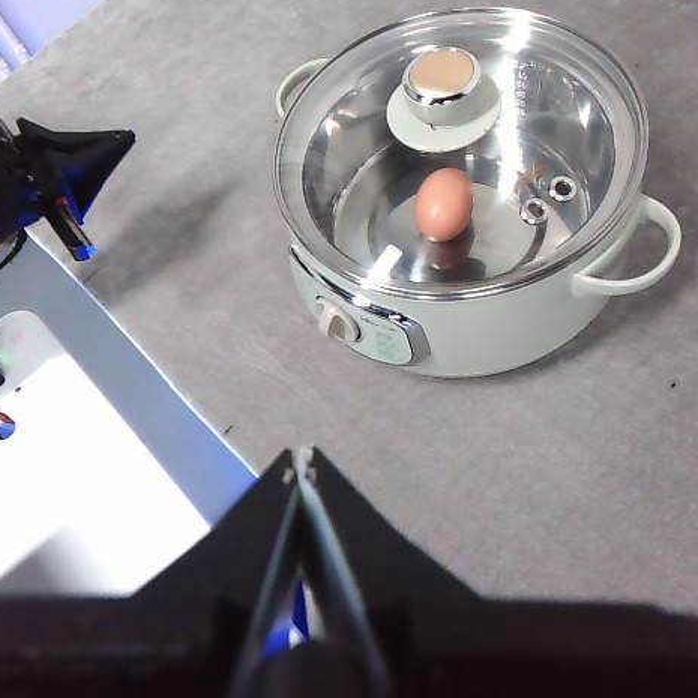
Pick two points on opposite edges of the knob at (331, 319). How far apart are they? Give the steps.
True span ≈ 3.3 cm
Opposite edges: (317, 309), (356, 338)
Span in pixels = sqrt((356 - 317)^2 + (338 - 309)^2) = 49 px
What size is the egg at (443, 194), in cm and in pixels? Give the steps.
True span ≈ 5.3 cm
Opposite edges: (443, 168), (443, 240)
Span in pixels = 240 - 168 = 72 px
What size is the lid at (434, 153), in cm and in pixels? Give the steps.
True span ≈ 23.7 cm
Opposite edges: (276, 153), (644, 153)
Span in pixels = 644 - 276 = 368 px
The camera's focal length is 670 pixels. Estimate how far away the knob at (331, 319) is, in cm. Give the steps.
Depth = focal length * true span / span in pixels = 670 * 3.3 / 49 = 45.1 cm
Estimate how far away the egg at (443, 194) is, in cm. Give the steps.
Depth = focal length * true span / span in pixels = 670 * 5.3 / 72 = 49.3 cm
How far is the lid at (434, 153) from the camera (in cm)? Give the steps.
Depth = focal length * true span / span in pixels = 670 * 23.7 / 368 = 43.1 cm
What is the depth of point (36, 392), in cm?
59.0
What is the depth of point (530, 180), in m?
0.419
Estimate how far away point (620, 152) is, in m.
0.420
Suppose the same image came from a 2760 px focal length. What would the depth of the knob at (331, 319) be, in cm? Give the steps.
Depth = focal length * true span / span in pixels = 2760 * 3.3 / 49 = 185.9 cm
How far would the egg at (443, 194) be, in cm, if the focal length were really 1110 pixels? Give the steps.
Depth = focal length * true span / span in pixels = 1110 * 5.3 / 72 = 81.7 cm
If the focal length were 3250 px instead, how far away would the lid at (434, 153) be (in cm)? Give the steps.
Depth = focal length * true span / span in pixels = 3250 * 23.7 / 368 = 209.3 cm
